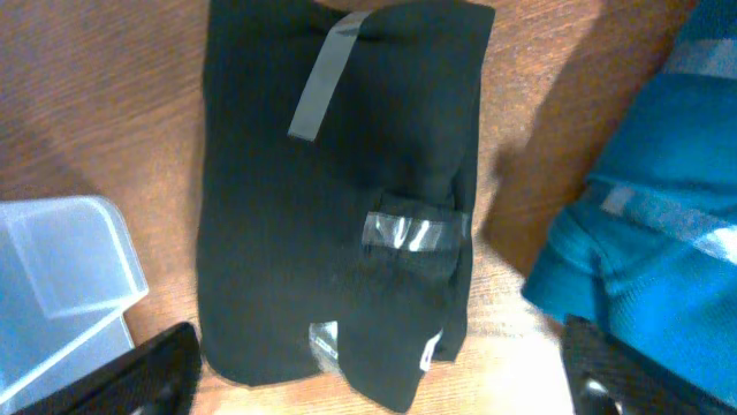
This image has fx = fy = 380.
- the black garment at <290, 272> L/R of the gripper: Left.
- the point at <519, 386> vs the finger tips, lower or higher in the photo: Lower.
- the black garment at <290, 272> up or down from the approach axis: Down.
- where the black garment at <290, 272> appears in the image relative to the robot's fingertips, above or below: Above.
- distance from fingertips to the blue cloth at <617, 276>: 12 centimetres.
